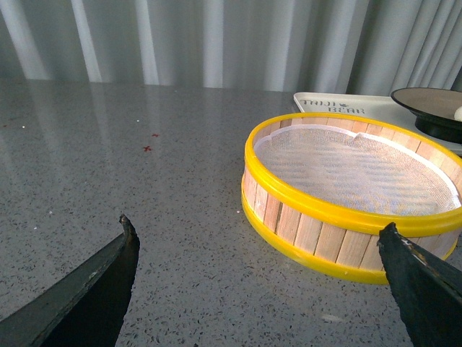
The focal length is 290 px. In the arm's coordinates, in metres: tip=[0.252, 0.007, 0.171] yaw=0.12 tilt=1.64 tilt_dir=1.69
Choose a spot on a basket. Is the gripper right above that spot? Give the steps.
Basket: pixel (347, 245)
Going straight down, the gripper lands: below the image
Offset right in the image: about 0.082 m
Offset up in the image: about 0.090 m
Image right, in the arm's axes = (cos(yaw), sin(yaw)) = (cos(0.12), sin(0.12)) = (0.993, 0.120)
Image up, in the arm's axes = (-sin(yaw), cos(yaw)) = (-0.120, 0.993)
Move = offset right * image right + offset up * image up = 0.082 * (0.993, 0.120) + 0.090 * (-0.120, 0.993) = (0.071, 0.099) m
Goal = tip + move = (0.252, 0.007) + (0.071, 0.099) = (0.323, 0.106) m
Distance to move = sqrt(0.071^2 + 0.099^2) = 0.122 m
Lined up (within 0.02 m)? 0.122 >= 0.02, so no
